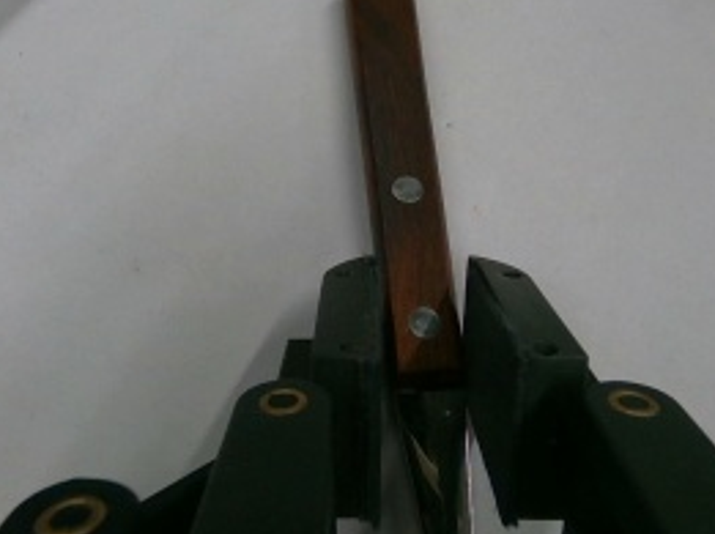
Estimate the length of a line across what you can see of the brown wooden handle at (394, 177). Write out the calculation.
Real span ≈ 1.2 cm
Edges: (369, 181), (437, 172)
Span in pixels = √((437 - 369)² + (181 - 172)²) = 69 px
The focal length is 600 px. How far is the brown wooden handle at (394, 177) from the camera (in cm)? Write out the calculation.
Distance = focal length × real span / span in pixels = 600 × 1.2 / 69 = 10.4 cm
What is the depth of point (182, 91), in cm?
13.3
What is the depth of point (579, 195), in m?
0.127
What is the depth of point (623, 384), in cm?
7.1
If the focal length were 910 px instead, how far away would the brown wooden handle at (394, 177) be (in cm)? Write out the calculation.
Distance = focal length × real span / span in pixels = 910 × 1.2 / 69 = 15.8 cm
